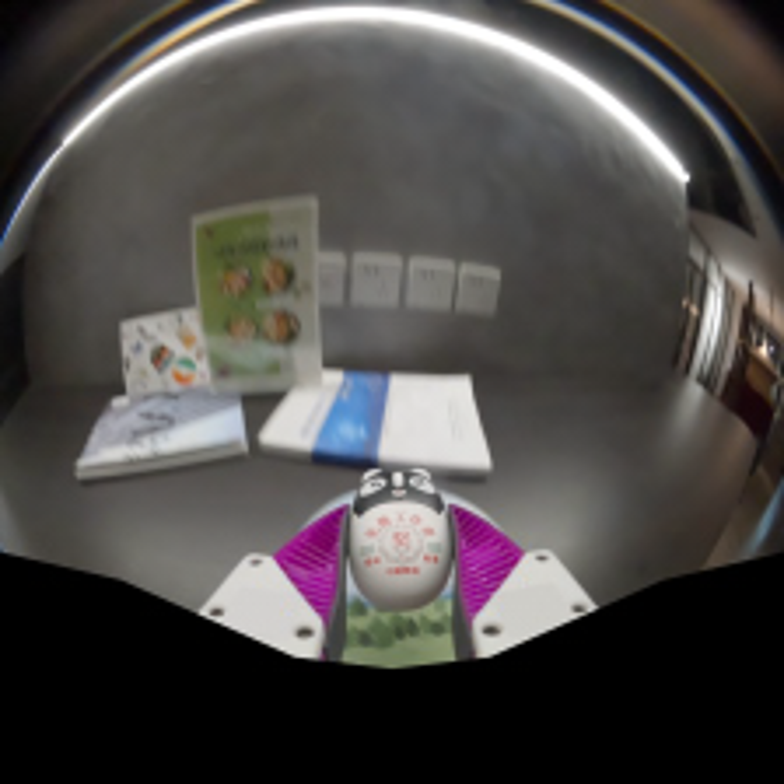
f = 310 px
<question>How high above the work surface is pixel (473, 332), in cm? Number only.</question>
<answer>10.4</answer>
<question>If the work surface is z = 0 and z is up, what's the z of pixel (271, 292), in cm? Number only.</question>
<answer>18.5</answer>
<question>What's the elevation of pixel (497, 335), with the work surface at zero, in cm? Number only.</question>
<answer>10.1</answer>
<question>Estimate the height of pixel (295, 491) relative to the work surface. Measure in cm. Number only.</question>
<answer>0.0</answer>
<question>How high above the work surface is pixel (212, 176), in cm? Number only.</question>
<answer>41.6</answer>
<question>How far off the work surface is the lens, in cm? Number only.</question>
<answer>25.6</answer>
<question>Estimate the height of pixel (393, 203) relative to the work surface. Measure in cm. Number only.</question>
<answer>34.4</answer>
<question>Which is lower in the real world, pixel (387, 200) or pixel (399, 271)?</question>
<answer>pixel (399, 271)</answer>
